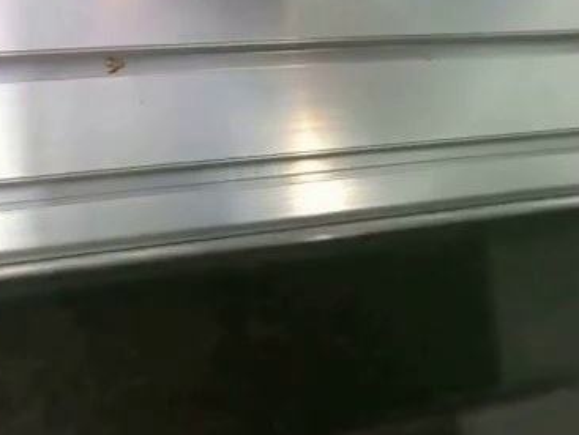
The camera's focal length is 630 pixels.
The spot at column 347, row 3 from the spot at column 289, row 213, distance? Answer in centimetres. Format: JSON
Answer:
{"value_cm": 8.1}
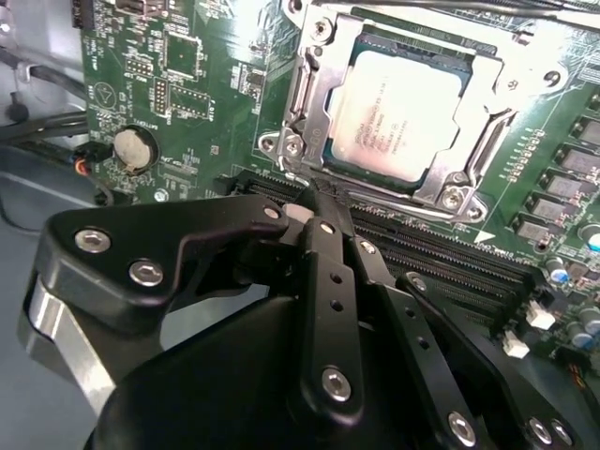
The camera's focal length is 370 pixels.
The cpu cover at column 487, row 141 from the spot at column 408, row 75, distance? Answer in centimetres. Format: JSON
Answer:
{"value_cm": 3.9}
